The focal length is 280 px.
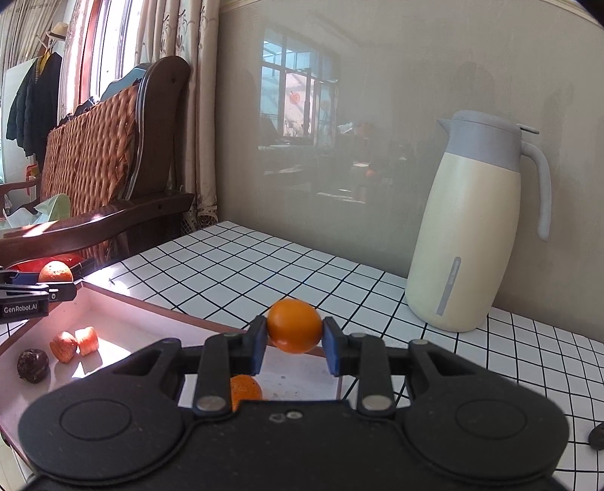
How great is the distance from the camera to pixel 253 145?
56.7cm

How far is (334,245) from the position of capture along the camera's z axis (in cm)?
53.4

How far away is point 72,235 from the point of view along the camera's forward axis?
15.08 inches

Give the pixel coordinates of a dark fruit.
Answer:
(33, 364)

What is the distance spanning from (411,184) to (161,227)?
52.1 cm

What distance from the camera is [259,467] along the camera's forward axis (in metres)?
0.039

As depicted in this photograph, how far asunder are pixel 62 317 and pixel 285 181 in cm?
45.9

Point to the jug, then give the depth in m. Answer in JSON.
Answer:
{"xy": [475, 226], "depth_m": 0.263}

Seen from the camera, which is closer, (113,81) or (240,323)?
(240,323)

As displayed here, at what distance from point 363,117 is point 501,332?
1.311ft

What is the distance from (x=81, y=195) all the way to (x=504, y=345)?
105.0cm

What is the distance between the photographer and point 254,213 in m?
0.626

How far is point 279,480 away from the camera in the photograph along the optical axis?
0.120ft

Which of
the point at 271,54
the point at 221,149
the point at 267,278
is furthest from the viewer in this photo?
the point at 221,149

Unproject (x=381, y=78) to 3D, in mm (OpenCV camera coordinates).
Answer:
(141, -292, 381)

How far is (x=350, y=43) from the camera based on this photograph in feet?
1.247

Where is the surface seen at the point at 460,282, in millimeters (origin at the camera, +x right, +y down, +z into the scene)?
(191, 30, 285)

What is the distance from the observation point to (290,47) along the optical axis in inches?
17.30

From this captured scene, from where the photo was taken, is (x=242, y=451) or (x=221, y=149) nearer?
(x=242, y=451)
